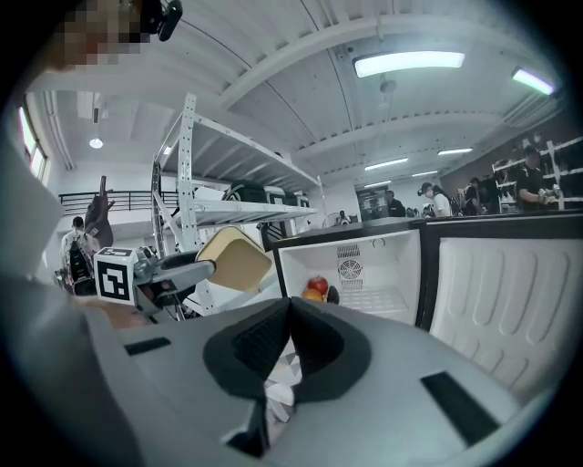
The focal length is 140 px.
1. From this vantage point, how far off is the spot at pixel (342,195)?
4.701 m
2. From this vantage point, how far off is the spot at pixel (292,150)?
2.674 m
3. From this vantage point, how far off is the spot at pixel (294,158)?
2.785 m
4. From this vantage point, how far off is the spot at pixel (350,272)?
0.521 m
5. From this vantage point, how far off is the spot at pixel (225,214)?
0.700 m
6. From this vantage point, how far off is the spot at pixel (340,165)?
3.840 m
